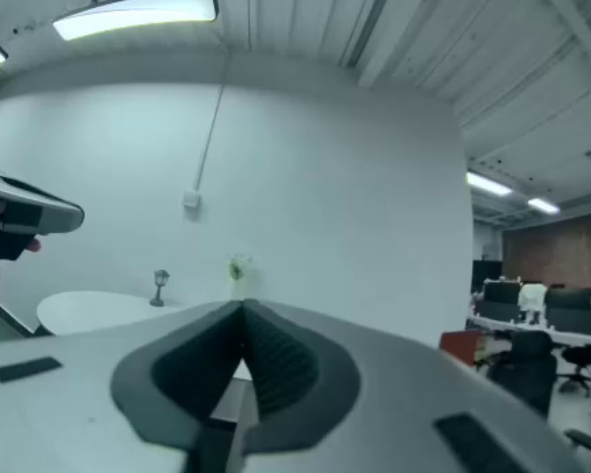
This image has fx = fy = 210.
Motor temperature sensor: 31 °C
Query: What's the length of the vector from the table located at x=103, y=311 to the point at x=199, y=49?
Result: 186.1 centimeters
Query: Tell me if the point at x=83, y=136 is beyond 200 centimeters from the camera.
Result: nope
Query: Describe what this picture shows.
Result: A gripper-mounted camera looks across an office with a tall white wall, a rounded white table holding a small lantern-like object and a plant, and desks and chairs off to the right.
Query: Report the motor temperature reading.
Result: The motor temperature is 31 °C.
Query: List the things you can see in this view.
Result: A white table, a small dark lantern-shaped object, a plant with pale flowers, a white wall with a conduit and box, ceiling lights, desks, office chairs and part of the gripper.
Query: What's the z-distance of the point at x=93, y=261 from the camera?
Result: 87.9 centimeters
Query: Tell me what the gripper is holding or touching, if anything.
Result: The gripper doesn't appear to be holding anything.
